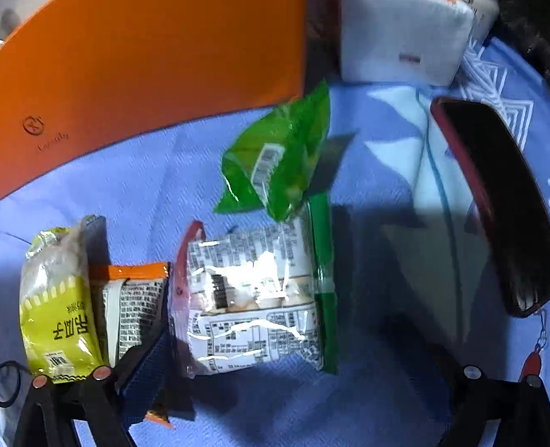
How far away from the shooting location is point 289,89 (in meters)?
0.137

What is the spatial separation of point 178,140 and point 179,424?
6.33 inches

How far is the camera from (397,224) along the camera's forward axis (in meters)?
0.117

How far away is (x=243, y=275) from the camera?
0.097 meters

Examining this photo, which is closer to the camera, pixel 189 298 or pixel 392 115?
pixel 189 298

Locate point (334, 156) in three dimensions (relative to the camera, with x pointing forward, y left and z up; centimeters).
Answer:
(13.4, -3.2, 3.6)

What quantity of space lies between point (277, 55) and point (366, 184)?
81 millimetres

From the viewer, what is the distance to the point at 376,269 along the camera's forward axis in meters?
0.112

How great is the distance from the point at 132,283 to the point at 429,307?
5.77 inches

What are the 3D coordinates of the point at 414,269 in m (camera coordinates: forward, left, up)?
(0.110, -0.067, -0.021)

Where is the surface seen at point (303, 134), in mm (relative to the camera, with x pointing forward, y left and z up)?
(96, -11, 35)

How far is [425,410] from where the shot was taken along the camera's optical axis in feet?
0.284

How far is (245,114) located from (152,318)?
0.413ft

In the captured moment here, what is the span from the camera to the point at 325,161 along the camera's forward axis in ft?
0.438

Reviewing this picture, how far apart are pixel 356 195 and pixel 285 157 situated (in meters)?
0.049

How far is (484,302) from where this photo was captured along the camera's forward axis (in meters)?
0.104

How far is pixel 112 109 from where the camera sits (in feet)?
0.401

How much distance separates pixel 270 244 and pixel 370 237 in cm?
5.1

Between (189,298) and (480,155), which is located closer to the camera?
(189,298)

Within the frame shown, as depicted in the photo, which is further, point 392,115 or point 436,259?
point 392,115

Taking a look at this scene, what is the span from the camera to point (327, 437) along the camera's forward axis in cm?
8.7
